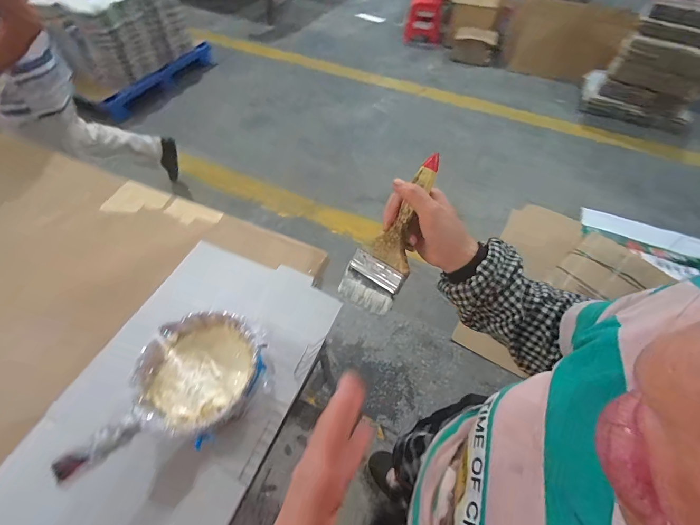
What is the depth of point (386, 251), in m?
0.398
